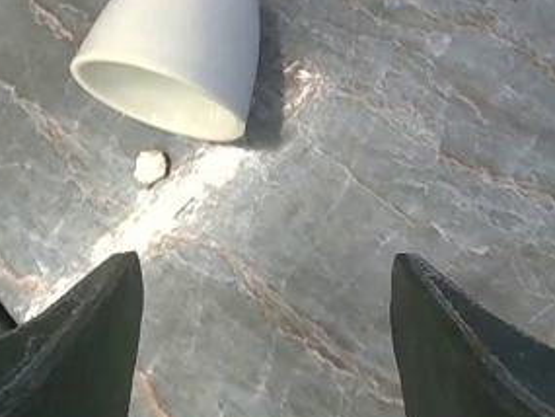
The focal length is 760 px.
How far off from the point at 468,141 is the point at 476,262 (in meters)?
0.031

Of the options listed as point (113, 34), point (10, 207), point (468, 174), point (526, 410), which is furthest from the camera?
point (10, 207)

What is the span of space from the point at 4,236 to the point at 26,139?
0.094ft

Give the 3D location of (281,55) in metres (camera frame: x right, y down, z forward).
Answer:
(0.001, -0.042, 0.208)

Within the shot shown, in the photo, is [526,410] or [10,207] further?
[10,207]

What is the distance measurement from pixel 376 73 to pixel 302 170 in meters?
0.033

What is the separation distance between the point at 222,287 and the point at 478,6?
0.101 meters

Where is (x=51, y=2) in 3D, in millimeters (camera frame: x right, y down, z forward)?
(-66, -60, 220)

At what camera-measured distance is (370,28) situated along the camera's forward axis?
0.204 metres

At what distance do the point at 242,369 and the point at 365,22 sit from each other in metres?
0.099

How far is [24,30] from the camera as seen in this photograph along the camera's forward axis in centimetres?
22.1

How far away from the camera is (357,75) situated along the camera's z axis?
0.204m

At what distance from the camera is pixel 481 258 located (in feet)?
0.645

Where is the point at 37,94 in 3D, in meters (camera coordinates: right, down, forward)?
(-0.070, -0.033, 0.219)

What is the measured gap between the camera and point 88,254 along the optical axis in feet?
0.704

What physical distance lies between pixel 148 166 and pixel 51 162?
0.030 metres

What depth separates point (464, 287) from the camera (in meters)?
0.197

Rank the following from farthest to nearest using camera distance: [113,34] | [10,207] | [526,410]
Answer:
[10,207]
[113,34]
[526,410]

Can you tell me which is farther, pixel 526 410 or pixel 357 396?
pixel 357 396

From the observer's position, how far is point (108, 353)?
119 mm

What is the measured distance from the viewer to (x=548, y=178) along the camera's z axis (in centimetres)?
19.5

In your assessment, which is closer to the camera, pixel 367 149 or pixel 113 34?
pixel 113 34

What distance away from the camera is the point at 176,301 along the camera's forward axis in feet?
0.688
